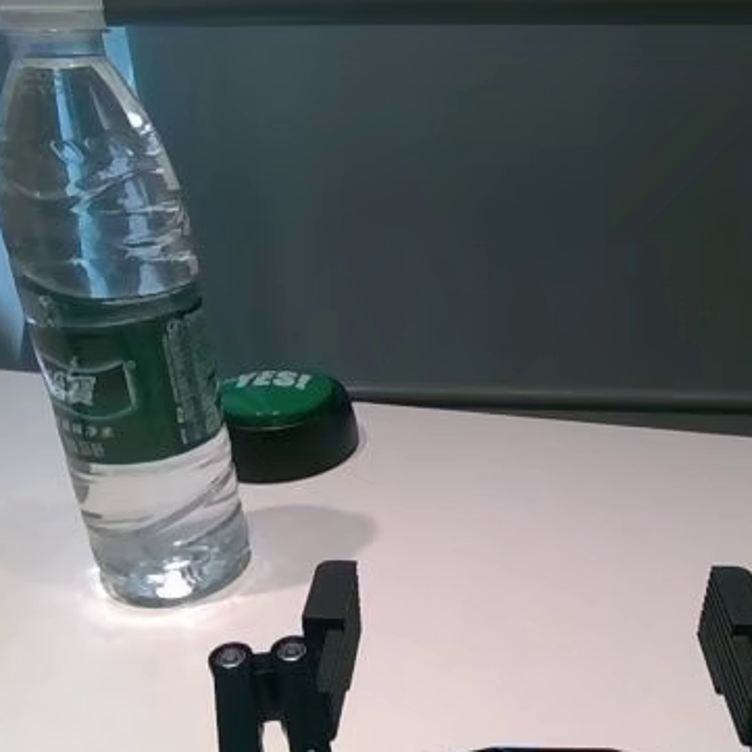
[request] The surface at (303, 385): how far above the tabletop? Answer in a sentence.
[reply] Its height is 36 millimeters.
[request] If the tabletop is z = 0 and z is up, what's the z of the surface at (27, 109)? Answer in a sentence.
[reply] Its height is 185 millimeters.
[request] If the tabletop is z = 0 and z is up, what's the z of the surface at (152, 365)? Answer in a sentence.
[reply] It's 104 millimeters up.
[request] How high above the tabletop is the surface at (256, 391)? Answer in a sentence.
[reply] It's 36 millimeters up.
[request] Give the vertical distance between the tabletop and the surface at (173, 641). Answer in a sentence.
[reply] Its height is 0 millimeters.
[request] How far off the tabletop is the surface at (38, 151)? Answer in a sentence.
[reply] It's 174 millimeters up.
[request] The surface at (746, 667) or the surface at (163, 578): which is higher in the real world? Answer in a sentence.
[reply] It's the surface at (746, 667).
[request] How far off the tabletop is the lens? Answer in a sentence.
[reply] The camera is at 210 millimeters.
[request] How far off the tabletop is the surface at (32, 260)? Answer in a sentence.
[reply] Its height is 141 millimeters.
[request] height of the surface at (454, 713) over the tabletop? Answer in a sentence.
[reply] Its height is 0 millimeters.
